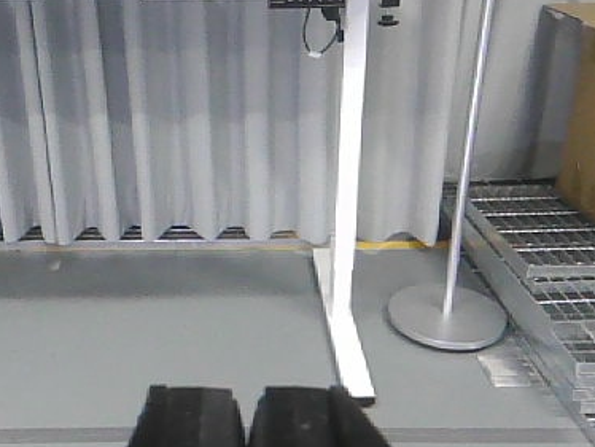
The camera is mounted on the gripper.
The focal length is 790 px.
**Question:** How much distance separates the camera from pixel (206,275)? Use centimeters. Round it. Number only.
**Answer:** 211

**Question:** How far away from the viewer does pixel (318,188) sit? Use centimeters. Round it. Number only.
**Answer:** 221

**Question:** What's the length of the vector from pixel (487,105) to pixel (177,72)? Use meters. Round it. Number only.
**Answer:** 0.90

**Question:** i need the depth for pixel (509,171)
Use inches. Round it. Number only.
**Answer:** 97

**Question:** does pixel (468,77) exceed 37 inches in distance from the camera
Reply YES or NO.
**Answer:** YES

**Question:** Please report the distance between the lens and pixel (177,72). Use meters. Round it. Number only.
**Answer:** 2.07

